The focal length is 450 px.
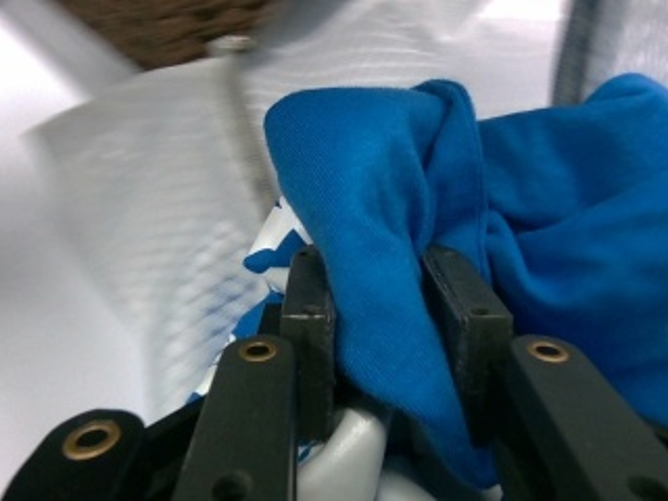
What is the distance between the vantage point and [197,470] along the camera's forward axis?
0.049 meters

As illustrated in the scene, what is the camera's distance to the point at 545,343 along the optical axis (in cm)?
7.2

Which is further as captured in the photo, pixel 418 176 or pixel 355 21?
pixel 355 21

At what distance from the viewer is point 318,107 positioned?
91 millimetres

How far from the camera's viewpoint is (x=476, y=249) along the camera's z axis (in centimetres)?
9.9

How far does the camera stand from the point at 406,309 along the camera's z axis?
7.9cm

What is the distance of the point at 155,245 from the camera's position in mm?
176

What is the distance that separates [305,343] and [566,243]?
60 millimetres

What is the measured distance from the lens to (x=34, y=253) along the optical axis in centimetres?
17.5

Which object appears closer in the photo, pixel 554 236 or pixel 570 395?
pixel 570 395

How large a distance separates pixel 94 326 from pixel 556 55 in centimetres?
25.0

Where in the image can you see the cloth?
(520, 197)

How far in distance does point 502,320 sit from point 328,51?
0.696 feet

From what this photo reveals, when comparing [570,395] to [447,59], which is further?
[447,59]

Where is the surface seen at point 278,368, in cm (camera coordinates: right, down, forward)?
(-0.8, 1.7, 6.6)

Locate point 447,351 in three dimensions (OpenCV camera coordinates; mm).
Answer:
(21, 18, 82)

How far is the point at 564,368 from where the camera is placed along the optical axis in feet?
0.217

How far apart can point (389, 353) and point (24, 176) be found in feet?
0.655
